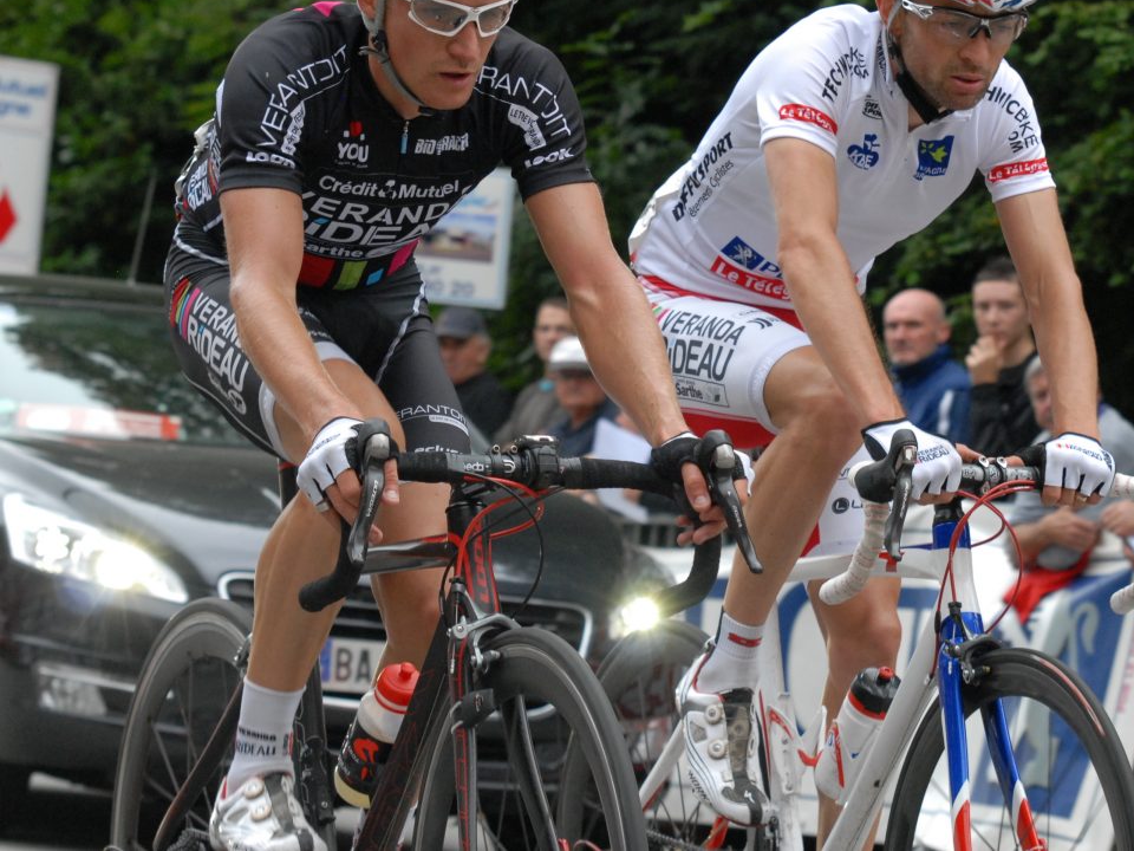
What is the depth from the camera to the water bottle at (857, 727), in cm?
975.8
